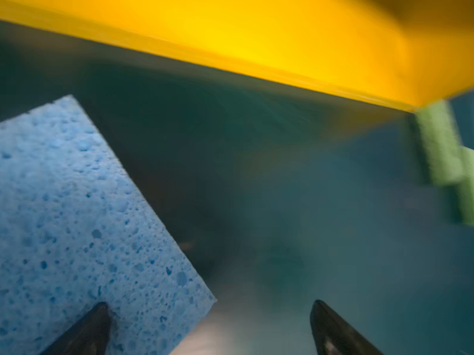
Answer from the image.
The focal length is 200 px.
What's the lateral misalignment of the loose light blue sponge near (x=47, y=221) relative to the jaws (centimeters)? 6.6 centimetres to the left
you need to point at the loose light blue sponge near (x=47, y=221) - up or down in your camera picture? Up
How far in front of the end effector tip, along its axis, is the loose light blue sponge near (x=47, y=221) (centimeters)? Approx. 0.7 centimetres
